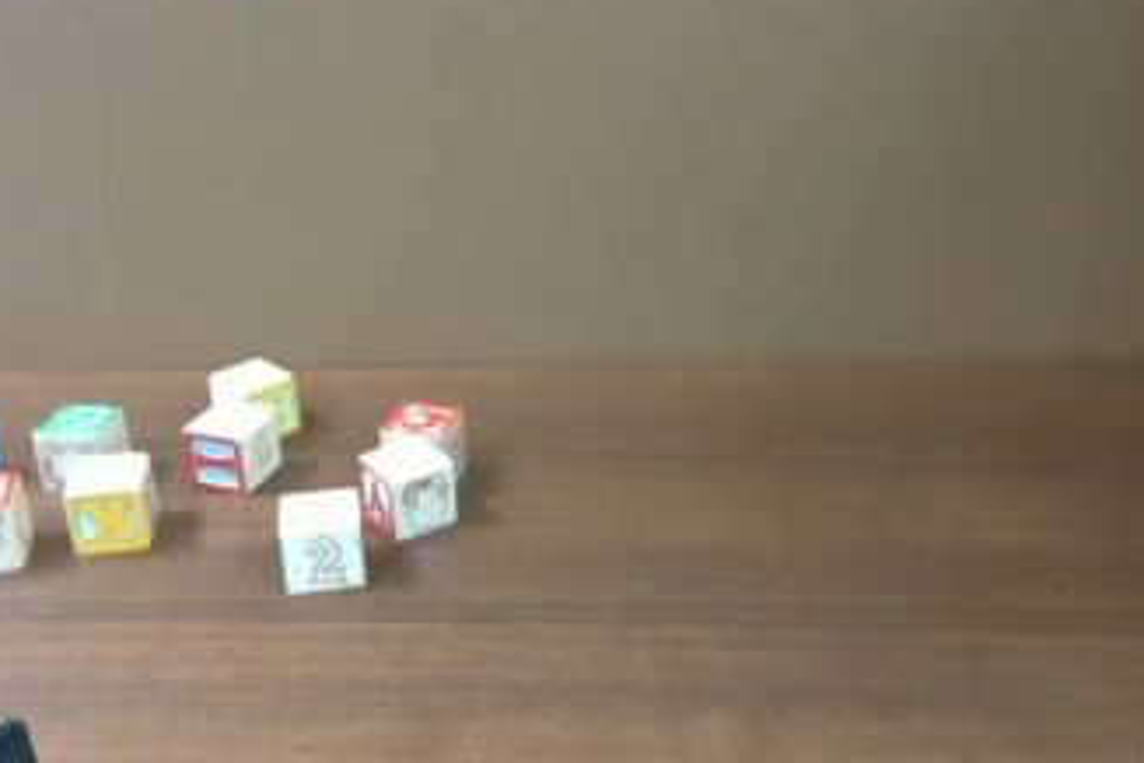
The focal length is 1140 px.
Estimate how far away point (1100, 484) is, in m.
0.514
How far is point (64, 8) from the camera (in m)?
0.551
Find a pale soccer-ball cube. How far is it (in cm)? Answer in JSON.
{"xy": [323, 540], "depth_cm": 43.1}
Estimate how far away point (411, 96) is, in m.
0.575
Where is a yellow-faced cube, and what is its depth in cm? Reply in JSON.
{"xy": [103, 477], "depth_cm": 46.2}
